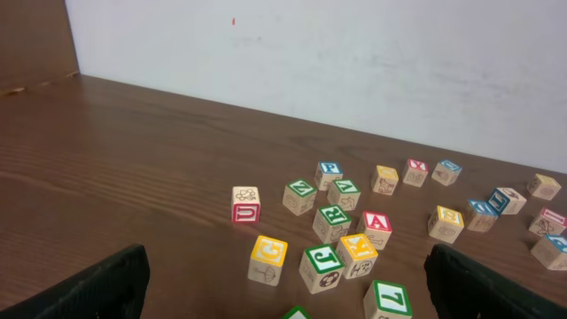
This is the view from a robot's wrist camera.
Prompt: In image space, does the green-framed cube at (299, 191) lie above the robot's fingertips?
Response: Yes.

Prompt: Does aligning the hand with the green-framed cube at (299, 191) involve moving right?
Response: Yes

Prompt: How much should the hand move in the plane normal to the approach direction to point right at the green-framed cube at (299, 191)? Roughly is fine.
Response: Move the gripper 2cm right and 12cm down.

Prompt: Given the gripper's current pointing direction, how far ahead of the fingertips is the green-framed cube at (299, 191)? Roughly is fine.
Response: 23cm in the pointing direction.

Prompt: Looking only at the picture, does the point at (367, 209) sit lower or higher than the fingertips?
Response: In the picture, the point at (367, 209) appears higher than the fingertips.

